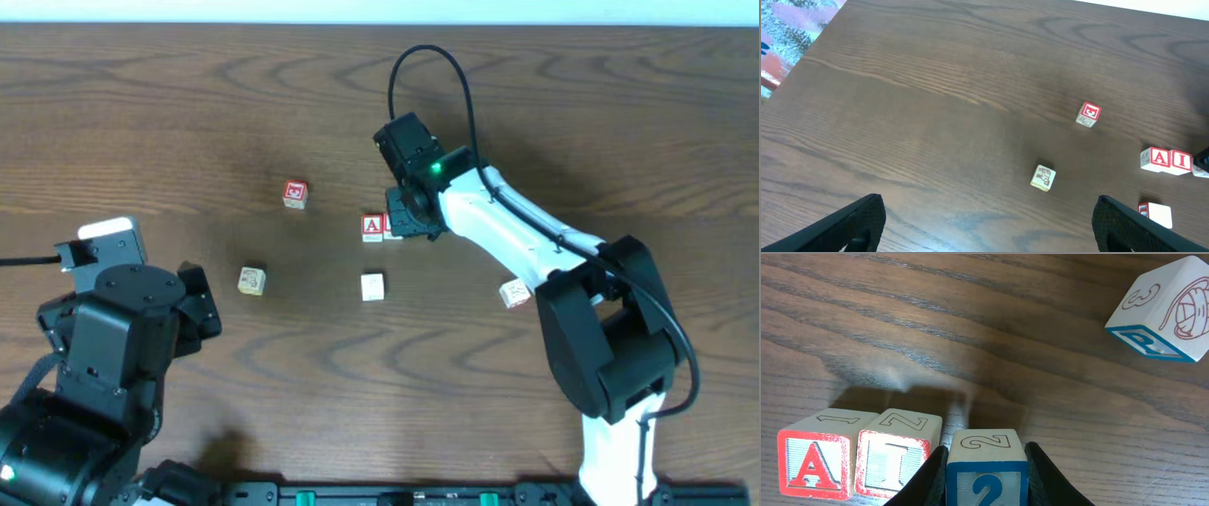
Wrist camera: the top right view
[request] If the gripper were to line up with the block at (1160, 159), would it shift left or right?
[reply] right
[request] how far till the fingertips are even with the block at (1160, 159)
[inches] Leave out the unit.
[reply] 9.2
